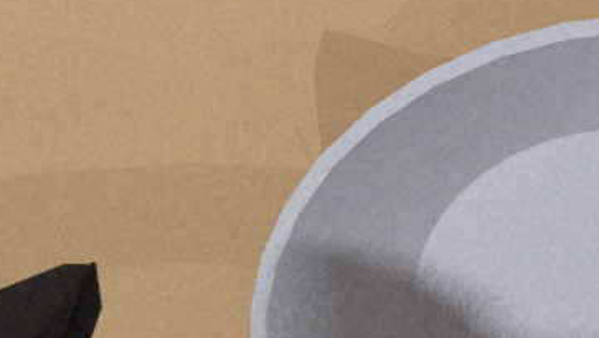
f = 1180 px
distance between the surface at x=188, y=307 and the surface at x=282, y=233: 48 mm
sensor-to-surface at x=47, y=205 distance: 243 mm
spatial distance the surface at x=38, y=10 to the surface at x=47, y=205: 43 mm
est. distance the surface at x=108, y=307 to the surface at x=375, y=205: 69 mm
